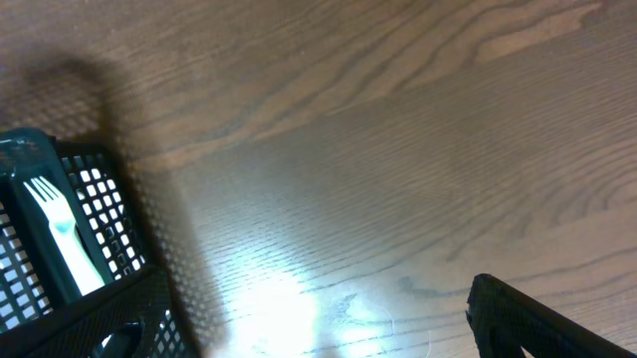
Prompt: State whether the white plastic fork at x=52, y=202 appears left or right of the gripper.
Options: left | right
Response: left

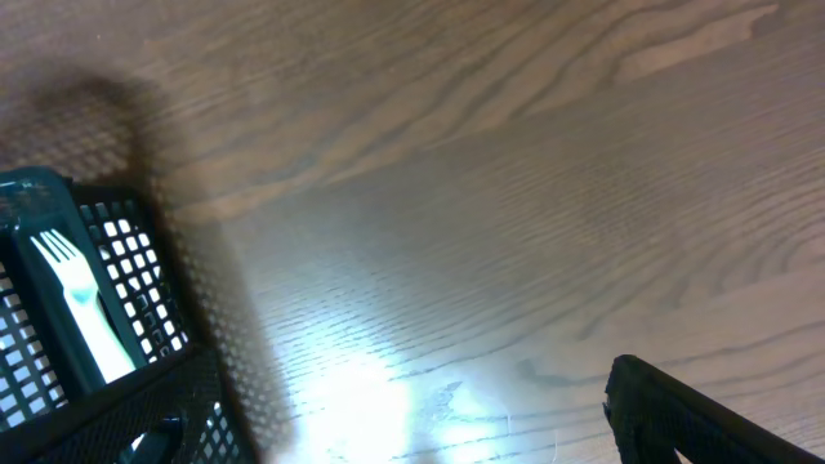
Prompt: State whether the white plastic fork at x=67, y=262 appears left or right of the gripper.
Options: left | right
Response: left

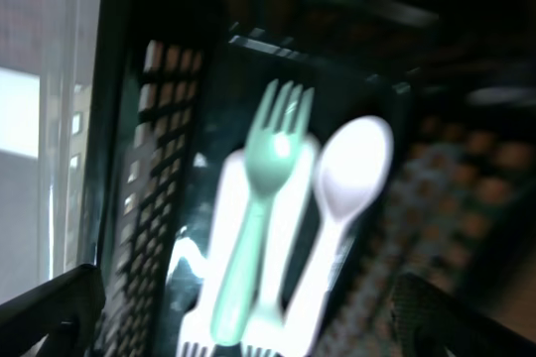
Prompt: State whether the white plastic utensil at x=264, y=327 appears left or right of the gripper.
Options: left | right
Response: right

